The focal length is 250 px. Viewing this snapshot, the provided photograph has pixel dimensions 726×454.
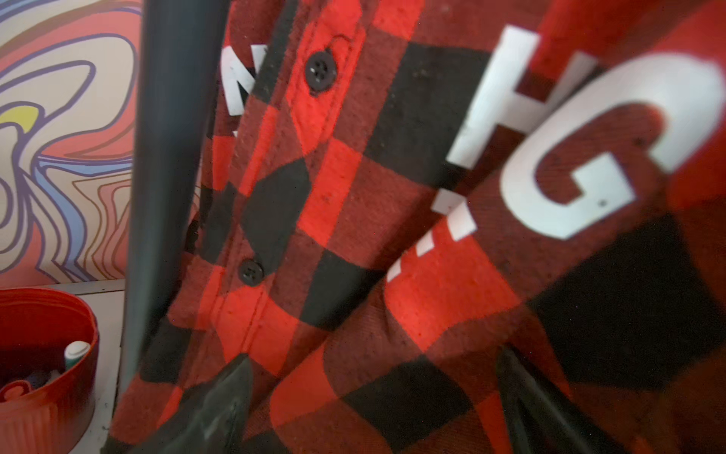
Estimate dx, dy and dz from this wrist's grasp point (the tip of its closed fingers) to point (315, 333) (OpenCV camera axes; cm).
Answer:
(-2.2, -0.4, 1.9)

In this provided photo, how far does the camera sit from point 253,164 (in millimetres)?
107

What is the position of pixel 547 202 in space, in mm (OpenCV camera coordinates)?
(47, -5, 65)

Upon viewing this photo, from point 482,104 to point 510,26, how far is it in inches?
0.77

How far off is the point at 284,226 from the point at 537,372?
101 millimetres

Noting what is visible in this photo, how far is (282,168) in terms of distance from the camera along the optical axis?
10.2 centimetres

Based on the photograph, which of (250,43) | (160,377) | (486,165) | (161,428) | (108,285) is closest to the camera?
(161,428)

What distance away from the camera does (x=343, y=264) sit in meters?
0.104

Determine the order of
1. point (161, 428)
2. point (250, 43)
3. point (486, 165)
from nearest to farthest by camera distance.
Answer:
point (161, 428)
point (486, 165)
point (250, 43)

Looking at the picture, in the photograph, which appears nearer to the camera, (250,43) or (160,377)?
(250,43)

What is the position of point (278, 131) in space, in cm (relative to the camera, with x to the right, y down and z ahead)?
(-3.4, -3.4, 10.1)

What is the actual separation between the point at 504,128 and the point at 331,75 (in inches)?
2.39

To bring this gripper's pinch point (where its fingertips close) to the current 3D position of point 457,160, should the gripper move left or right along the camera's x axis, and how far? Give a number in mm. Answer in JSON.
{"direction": "right", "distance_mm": 31}

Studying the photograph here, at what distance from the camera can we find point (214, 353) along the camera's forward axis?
12.6cm

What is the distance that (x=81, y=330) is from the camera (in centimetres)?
25.5

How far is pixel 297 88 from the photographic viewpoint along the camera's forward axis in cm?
9.5

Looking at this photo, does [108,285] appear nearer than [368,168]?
No

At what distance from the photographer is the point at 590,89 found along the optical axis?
61 millimetres

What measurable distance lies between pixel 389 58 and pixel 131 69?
1.246ft

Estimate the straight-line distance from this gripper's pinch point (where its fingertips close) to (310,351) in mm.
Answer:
33

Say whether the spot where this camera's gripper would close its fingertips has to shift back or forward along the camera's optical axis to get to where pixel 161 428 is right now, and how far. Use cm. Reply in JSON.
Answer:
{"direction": "back", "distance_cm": 3.2}

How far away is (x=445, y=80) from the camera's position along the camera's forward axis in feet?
0.260

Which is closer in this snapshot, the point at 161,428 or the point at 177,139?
the point at 161,428

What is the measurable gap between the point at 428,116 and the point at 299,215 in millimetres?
60

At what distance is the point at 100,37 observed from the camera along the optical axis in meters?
0.275

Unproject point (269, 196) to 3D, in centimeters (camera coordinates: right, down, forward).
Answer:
(-3.9, -1.1, 10.6)
